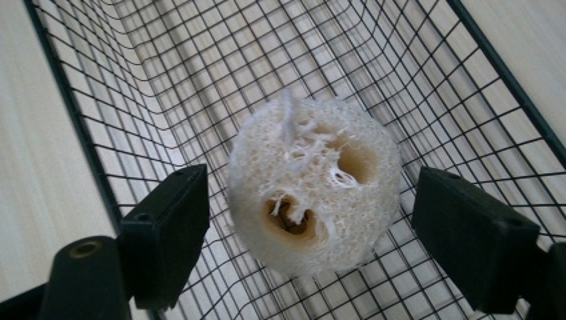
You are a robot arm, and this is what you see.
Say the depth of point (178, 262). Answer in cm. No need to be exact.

7 cm

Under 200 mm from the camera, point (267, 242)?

Yes

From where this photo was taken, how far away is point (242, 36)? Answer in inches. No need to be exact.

8 in

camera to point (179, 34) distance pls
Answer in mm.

200 mm

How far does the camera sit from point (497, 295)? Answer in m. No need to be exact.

0.07 m

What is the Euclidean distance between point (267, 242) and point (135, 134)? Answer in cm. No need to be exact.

14 cm

